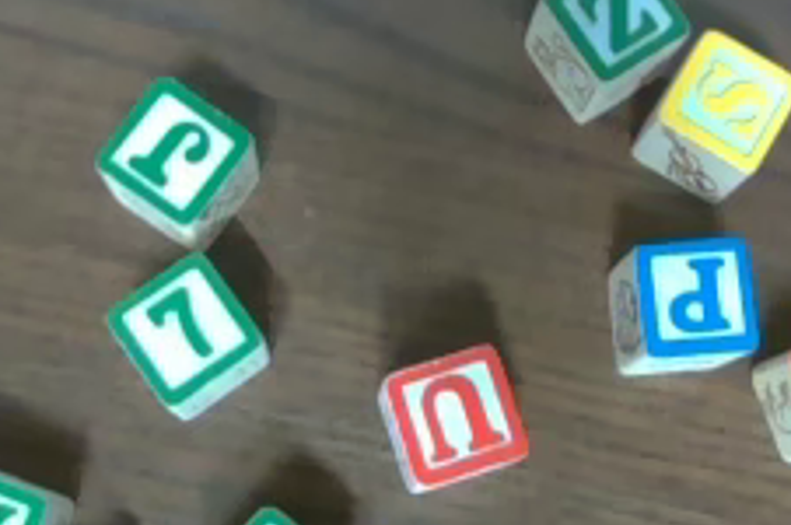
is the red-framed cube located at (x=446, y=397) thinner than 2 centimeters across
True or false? false
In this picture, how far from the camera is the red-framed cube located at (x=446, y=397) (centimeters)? Somewhere near 28.6 centimeters.
